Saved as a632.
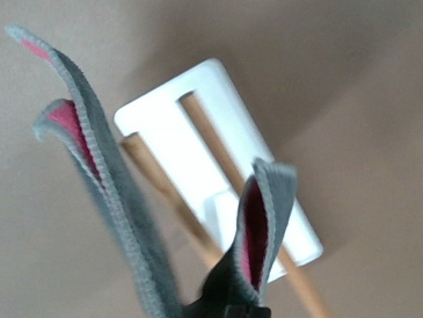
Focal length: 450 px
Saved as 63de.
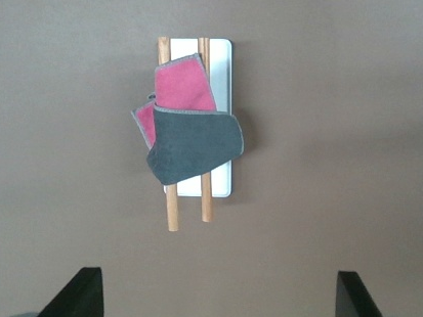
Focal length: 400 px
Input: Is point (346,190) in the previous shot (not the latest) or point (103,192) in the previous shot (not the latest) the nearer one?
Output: point (103,192) in the previous shot (not the latest)
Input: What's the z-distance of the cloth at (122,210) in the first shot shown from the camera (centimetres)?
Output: 17.2 cm
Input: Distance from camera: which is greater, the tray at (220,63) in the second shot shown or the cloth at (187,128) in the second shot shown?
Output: the tray
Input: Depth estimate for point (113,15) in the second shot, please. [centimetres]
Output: 57.8 cm
